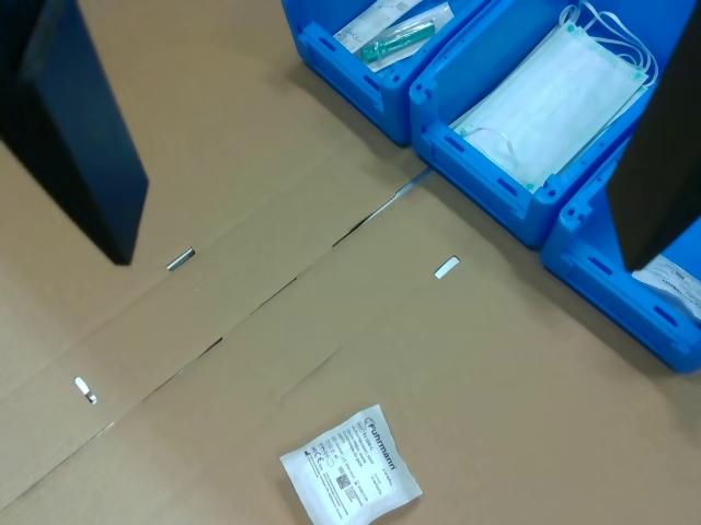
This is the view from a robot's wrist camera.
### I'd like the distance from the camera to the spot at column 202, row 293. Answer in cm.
Around 57.4 cm

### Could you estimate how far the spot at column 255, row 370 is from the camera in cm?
Around 54.5 cm

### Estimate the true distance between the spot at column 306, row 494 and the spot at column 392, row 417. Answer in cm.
Around 9.3 cm

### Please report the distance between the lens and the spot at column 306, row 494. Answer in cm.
Around 47.6 cm

